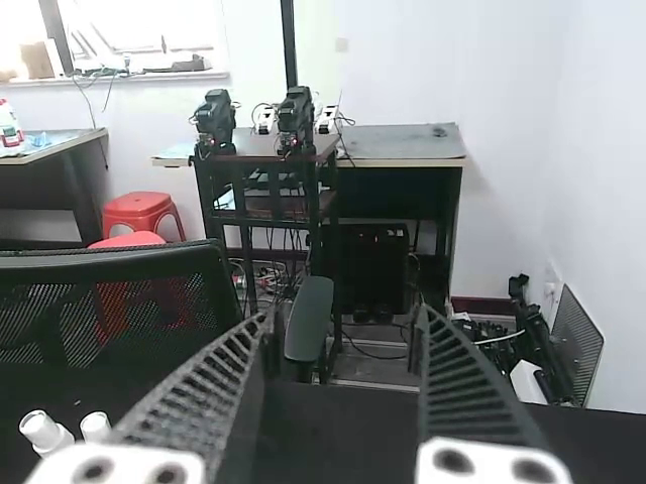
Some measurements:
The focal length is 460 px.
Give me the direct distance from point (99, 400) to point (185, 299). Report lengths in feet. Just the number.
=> 0.5
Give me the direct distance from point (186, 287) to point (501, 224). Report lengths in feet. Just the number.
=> 4.9
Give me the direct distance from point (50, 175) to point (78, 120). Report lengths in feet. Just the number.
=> 0.9
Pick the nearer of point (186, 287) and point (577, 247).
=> point (186, 287)
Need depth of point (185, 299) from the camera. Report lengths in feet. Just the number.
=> 1.6
